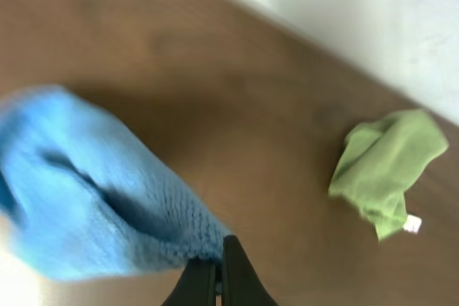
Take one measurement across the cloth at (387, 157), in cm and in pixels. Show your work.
Actual size: about 15.7 cm
Edge pixels: (358, 210), (415, 110)
Size in pixels = sqrt((415 - 358)^2 + (210 - 110)^2) = 115 px
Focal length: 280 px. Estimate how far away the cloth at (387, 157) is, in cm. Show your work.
Distance = focal length * actual size / size in pixels = 280 * 15.7 / 115 = 38.2 cm
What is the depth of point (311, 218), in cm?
38.5
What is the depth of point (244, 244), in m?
0.36
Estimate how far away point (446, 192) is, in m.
0.45
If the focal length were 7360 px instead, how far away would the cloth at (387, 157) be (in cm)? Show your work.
Distance = focal length * actual size / size in pixels = 7360 * 15.7 / 115 = 1004.8 cm
